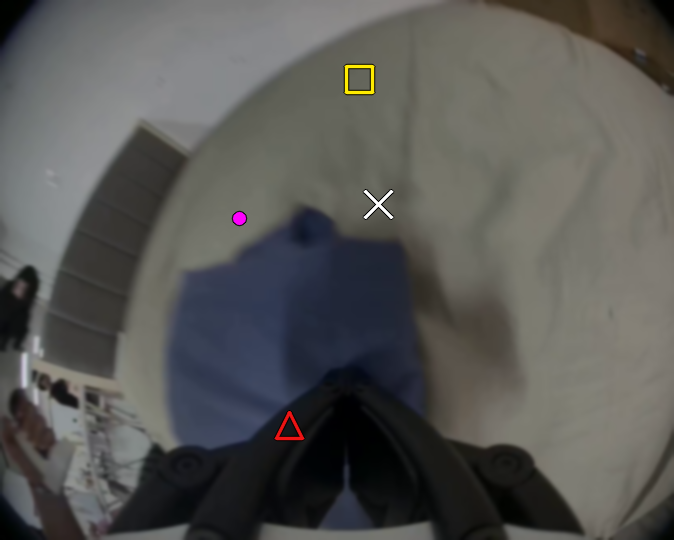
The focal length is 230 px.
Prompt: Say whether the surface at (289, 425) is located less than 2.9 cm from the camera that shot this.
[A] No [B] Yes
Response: A

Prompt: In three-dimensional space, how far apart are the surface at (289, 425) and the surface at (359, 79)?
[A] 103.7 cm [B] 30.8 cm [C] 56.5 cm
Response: B

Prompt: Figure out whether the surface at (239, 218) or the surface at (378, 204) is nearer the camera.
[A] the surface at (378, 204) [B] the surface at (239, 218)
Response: A

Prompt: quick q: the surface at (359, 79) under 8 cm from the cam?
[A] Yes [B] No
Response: B

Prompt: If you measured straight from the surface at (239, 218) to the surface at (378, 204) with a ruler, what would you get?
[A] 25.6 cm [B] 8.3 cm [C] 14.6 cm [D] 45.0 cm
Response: C

